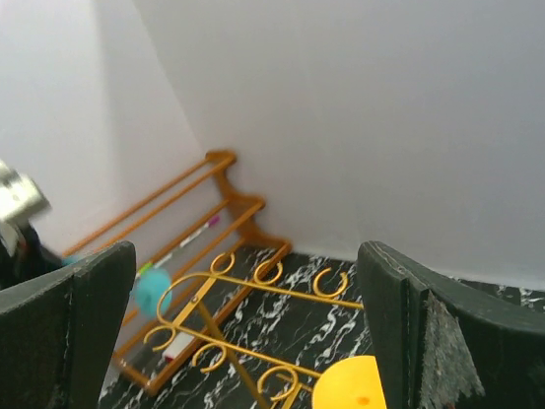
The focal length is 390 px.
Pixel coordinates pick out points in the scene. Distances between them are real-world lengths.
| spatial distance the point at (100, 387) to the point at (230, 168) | 36.5 in. |
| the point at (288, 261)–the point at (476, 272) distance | 17.1 in. |
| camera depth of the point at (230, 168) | 40.5 in. |
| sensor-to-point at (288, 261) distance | 39.6 in. |
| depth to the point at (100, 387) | 4.6 in. |
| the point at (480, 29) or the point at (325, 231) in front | The point at (480, 29). |
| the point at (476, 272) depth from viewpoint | 30.5 in. |
